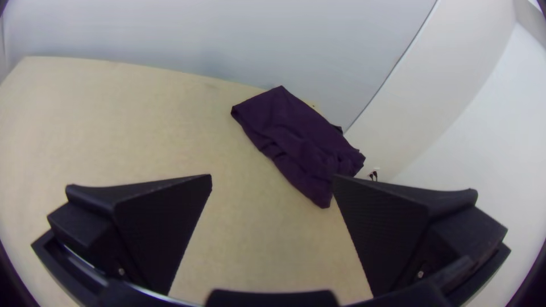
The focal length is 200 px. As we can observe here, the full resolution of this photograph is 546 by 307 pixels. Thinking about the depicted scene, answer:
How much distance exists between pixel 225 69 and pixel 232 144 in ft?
0.891

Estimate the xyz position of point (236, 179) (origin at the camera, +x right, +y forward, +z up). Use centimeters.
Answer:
(-6.1, 31.7, -8.2)

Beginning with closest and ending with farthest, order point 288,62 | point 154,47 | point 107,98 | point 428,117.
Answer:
1. point 107,98
2. point 154,47
3. point 288,62
4. point 428,117

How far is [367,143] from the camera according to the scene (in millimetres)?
926

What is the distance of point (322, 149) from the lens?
37.5 cm

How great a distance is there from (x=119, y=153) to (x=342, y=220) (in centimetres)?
42.2

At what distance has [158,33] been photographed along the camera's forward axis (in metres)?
0.407

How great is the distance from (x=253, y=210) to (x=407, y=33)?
2.373 ft

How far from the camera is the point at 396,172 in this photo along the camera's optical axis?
1350mm

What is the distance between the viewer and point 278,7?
1.404ft

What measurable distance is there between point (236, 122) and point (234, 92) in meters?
0.103

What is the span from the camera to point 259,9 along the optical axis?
16.71 inches

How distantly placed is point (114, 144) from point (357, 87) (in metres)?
0.742

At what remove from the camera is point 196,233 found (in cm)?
23.0

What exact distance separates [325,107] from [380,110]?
0.871 feet

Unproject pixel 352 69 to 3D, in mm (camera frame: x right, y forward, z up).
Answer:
(270, 604, 207)

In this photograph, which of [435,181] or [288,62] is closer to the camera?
[288,62]

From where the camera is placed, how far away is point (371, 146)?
0.957m

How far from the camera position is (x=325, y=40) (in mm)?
514

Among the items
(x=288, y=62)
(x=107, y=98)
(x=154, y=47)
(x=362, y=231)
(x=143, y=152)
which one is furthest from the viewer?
(x=288, y=62)

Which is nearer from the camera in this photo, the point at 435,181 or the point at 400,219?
the point at 400,219

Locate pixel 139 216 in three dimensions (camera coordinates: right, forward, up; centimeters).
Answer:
(-4.3, 4.7, -2.7)

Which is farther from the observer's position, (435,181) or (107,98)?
(435,181)
